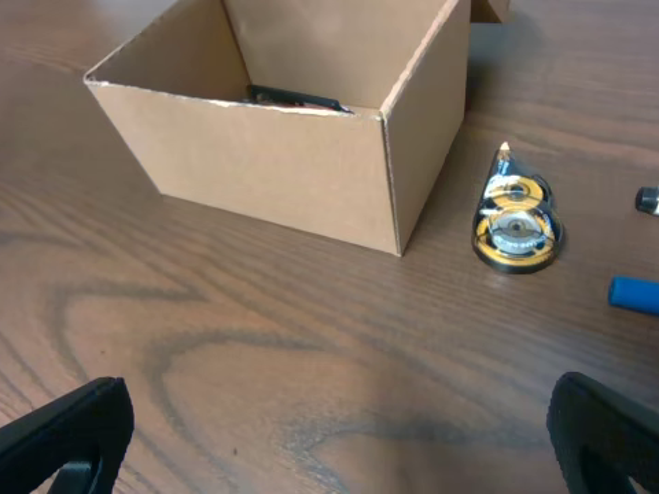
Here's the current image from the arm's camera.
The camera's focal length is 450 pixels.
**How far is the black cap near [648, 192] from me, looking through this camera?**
Seen from the camera, the black cap near [648, 192] lies at a depth of 9.5 inches.

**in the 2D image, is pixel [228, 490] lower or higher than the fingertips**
In the 2D image, pixel [228, 490] appears lower than the fingertips.

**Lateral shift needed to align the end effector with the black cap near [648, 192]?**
The lateral move that lines the hand up with the black cap near [648, 192] is 6.7 inches to the right.

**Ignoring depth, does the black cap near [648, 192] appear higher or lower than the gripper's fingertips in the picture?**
In the picture, the black cap near [648, 192] appears higher than the gripper's fingertips.

